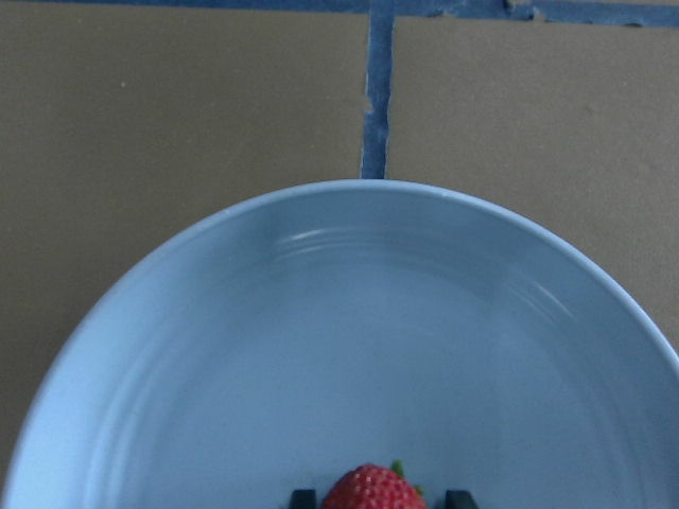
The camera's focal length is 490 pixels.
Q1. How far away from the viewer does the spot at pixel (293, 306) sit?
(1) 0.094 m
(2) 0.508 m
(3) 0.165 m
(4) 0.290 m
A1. 3

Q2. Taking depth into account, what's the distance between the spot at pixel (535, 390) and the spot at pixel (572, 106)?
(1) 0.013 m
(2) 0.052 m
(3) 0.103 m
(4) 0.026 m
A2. 3

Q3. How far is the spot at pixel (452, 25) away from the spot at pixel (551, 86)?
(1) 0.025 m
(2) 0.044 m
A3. 2

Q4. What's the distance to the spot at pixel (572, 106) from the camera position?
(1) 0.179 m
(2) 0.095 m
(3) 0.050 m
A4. 1

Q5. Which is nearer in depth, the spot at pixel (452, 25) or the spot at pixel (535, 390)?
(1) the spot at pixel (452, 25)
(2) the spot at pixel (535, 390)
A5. 2

